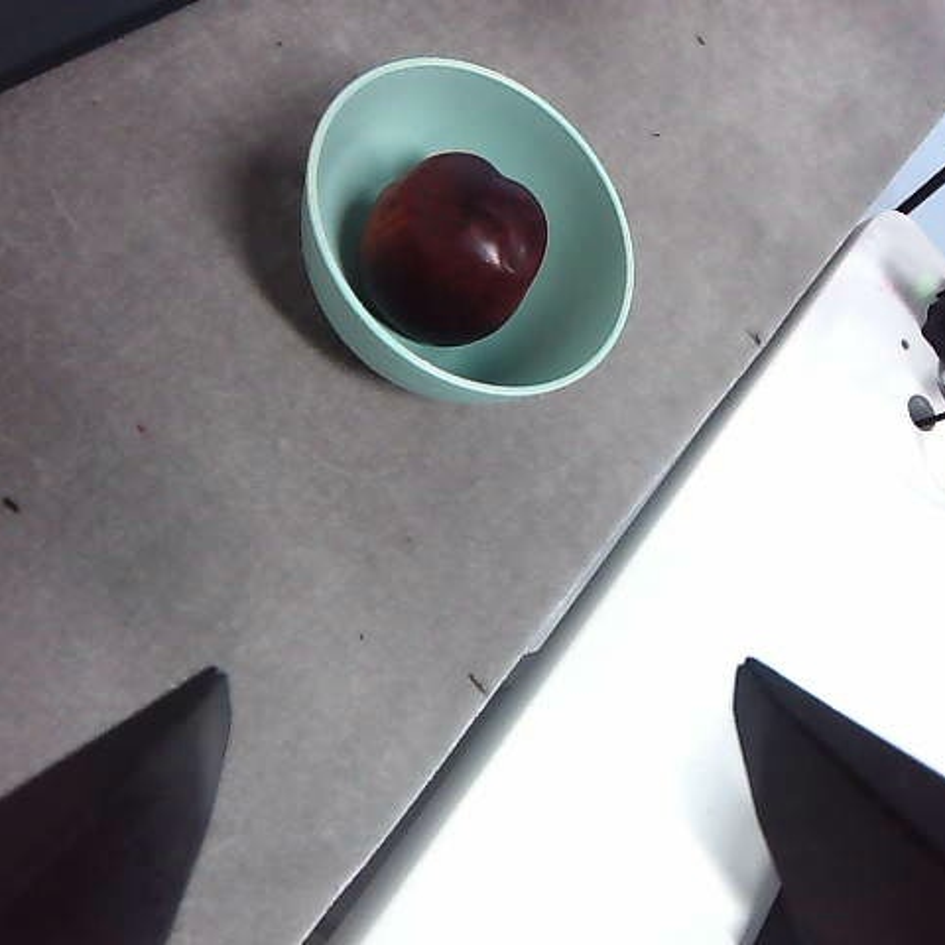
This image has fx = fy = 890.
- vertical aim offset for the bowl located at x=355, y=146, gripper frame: 7 cm up
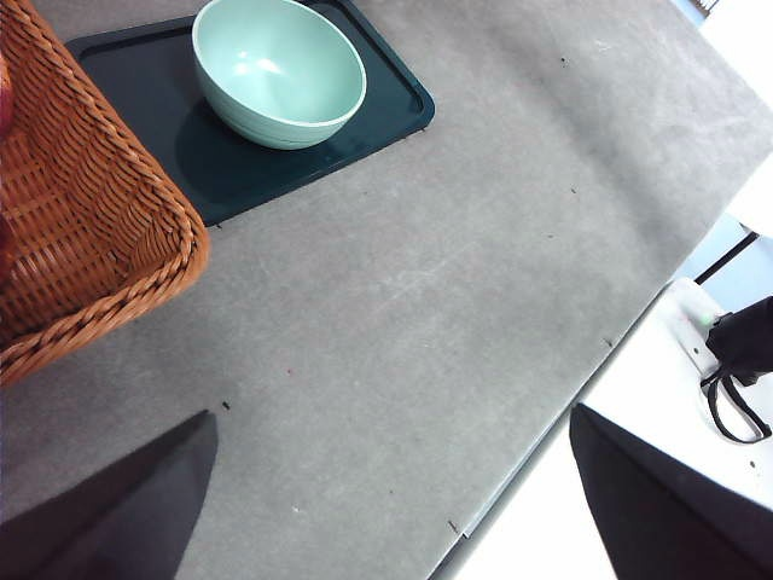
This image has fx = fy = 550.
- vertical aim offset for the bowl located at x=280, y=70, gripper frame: 8 cm up
